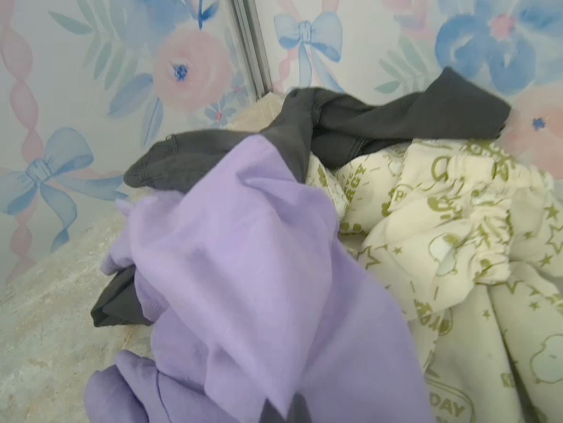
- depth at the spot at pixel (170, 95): 0.538 m
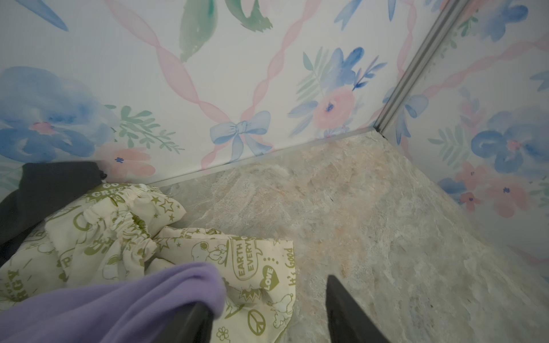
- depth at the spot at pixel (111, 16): 0.232 m
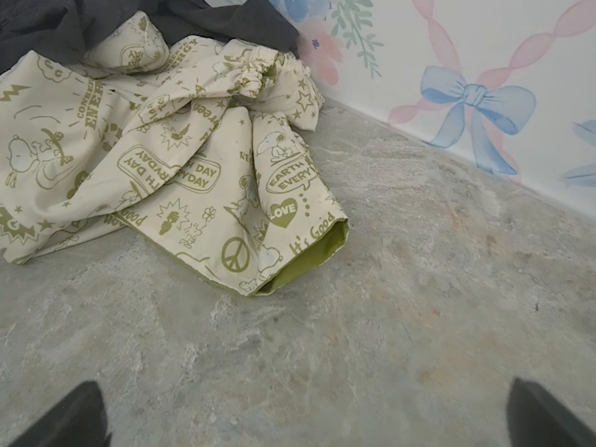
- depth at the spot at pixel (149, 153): 0.422 m
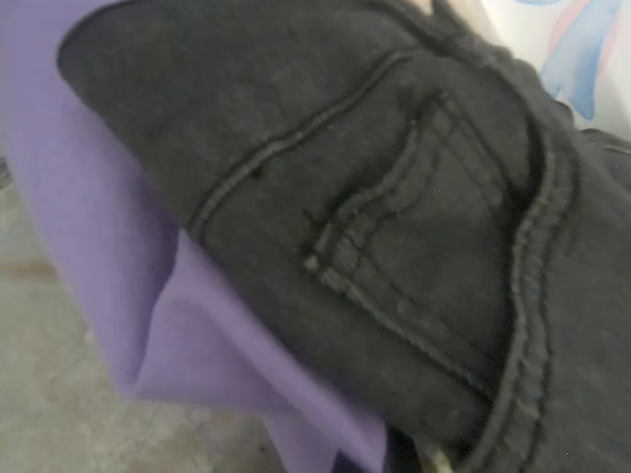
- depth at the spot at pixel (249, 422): 0.165 m
